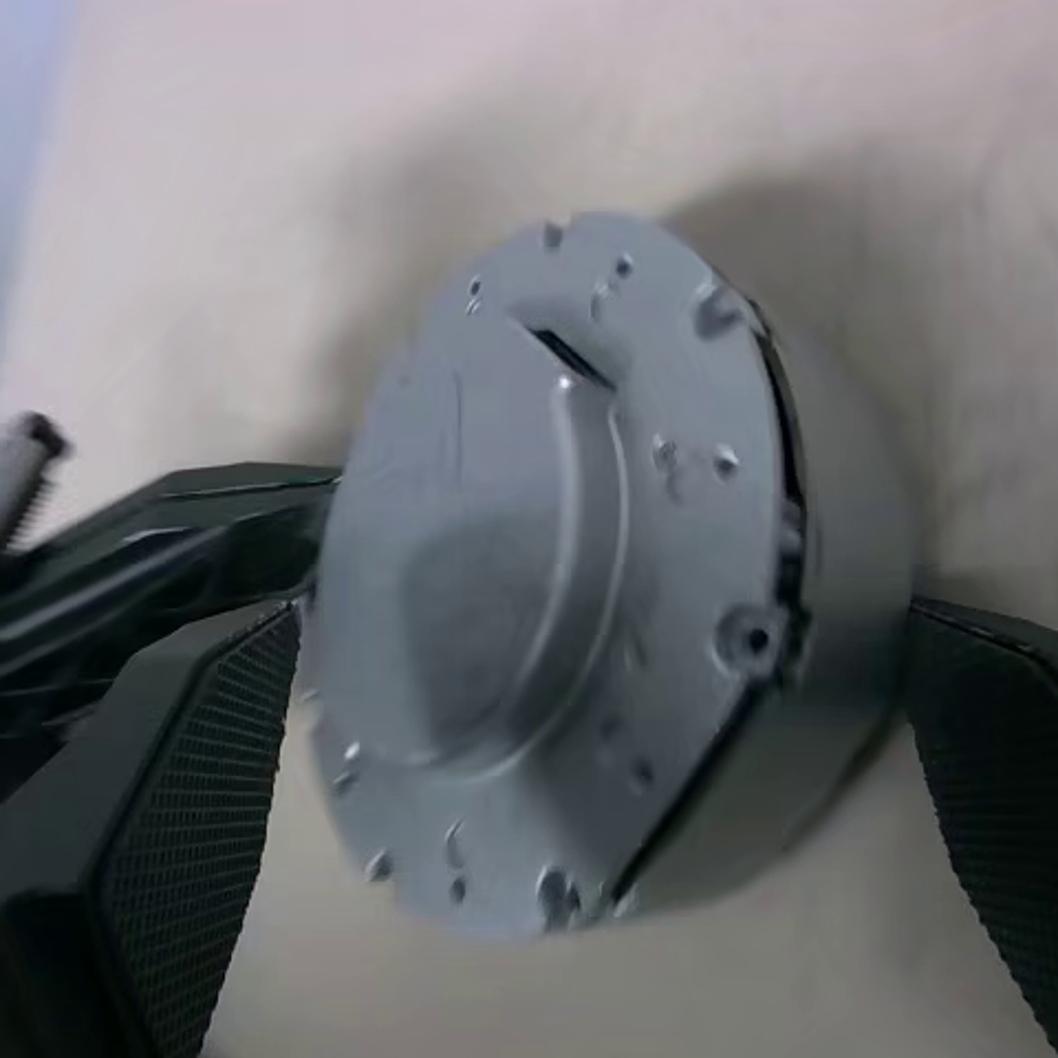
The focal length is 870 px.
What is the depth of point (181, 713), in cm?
7.0
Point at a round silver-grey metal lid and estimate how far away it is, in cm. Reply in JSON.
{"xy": [547, 618], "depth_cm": 9.4}
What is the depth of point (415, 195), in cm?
20.4
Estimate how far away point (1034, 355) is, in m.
0.10
